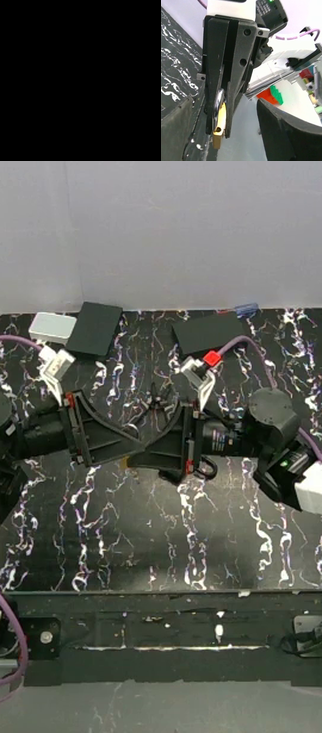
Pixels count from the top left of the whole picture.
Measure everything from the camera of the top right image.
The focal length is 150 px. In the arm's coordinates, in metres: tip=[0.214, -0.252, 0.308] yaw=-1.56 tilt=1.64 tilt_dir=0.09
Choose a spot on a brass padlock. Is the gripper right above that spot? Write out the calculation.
Brass padlock: pixel (219, 128)
Where the gripper would land: (222, 99)
Gap right in the image: about 0.002 m
Gap up in the image: about -0.030 m
Image right, in the arm's axes = (cos(yaw), sin(yaw)) = (cos(-1.56), sin(-1.56)) = (0.011, -1.000)
Image up, in the arm's axes = (-sin(yaw), cos(yaw)) = (1.000, 0.011)
Move = gap right * image right + gap up * image up = 0.002 * (0.011, -1.000) + (-0.030) * (1.000, 0.011) = (-0.030, -0.002) m
Goal = tip + move = (0.214, -0.252) + (-0.030, -0.002) = (0.184, -0.254) m
Distance to move = sqrt((-0.030)^2 + (-0.002)^2) = 0.030 m
Lined up (within 0.02 m)? 0.030 >= 0.02, so no
